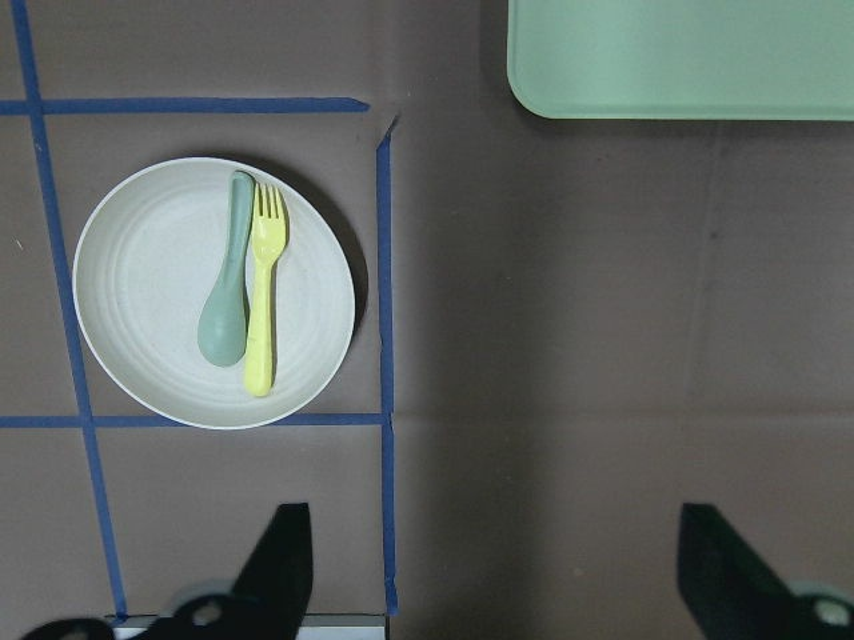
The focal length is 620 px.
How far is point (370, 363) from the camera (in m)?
0.50
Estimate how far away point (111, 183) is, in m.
0.45
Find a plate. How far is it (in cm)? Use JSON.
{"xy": [152, 240], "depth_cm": 46.3}
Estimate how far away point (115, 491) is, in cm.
52.7
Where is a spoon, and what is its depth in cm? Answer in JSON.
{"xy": [220, 339], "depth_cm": 47.2}
